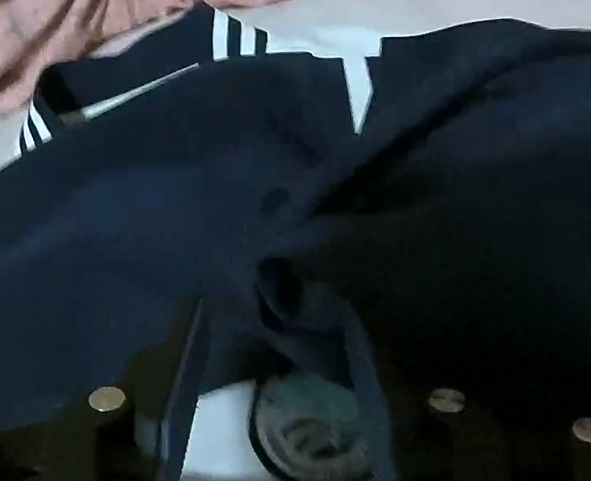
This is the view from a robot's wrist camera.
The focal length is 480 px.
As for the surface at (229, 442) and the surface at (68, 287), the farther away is the surface at (68, 287).
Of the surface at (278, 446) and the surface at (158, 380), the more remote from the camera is the surface at (278, 446).
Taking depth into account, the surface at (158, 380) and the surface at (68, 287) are 15 cm apart.
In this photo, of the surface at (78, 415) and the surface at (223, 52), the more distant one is the surface at (223, 52).
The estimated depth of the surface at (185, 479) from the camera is 16 cm.
